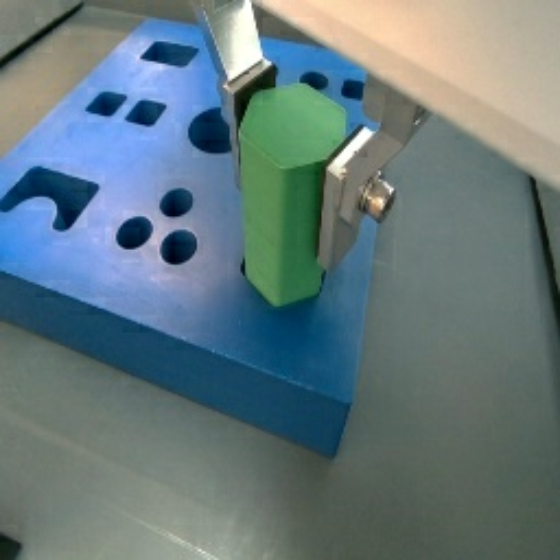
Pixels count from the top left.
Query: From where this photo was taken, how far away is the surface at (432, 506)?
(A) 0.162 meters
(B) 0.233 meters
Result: A
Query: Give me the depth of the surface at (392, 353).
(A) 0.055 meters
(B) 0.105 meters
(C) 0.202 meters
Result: C
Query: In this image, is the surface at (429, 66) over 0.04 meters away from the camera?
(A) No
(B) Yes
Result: B
